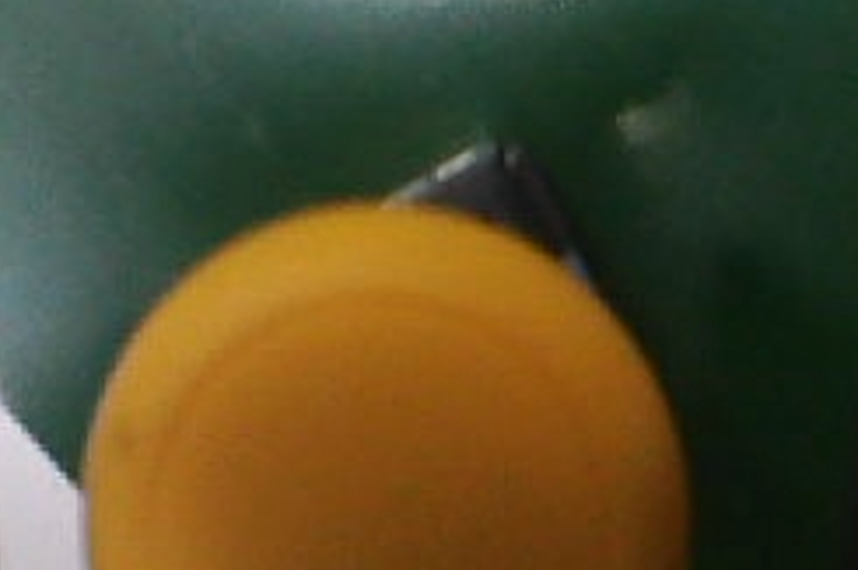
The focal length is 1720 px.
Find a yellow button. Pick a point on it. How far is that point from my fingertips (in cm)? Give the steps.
Where the fingertips would meet: pixel (453, 530), depth ≈ 11.7 cm
Yellow button: pixel (386, 466), depth ≈ 10.8 cm
Ahead = object depth − fingertip depth = 10.8 − 11.7 = -0.9 cm
Right of the fingertips ≈ -0.4 cm
Down from the fingertips ≈ -0.6 cm
Total distance = √(ahead² + right² + down²) = √((-0.9)² + (-0.4)² + (-0.6)²) = 1.2 cm
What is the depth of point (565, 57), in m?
0.18
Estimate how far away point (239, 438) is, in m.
0.11
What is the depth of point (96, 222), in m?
0.18
